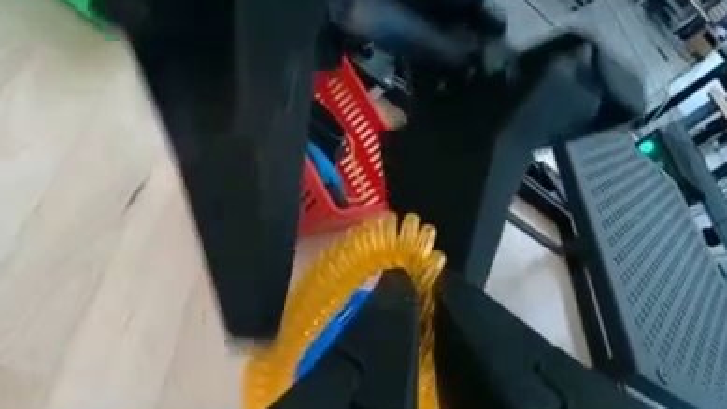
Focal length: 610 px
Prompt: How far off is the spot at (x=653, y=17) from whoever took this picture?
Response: 477.6 cm

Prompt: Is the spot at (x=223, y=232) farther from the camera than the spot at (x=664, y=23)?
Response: Nope

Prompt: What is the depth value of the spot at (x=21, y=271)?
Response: 29.4 cm

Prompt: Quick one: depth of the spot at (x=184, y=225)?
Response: 37.6 cm

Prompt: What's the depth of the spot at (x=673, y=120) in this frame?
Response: 390.5 cm

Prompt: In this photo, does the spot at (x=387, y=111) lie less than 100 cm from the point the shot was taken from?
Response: Yep

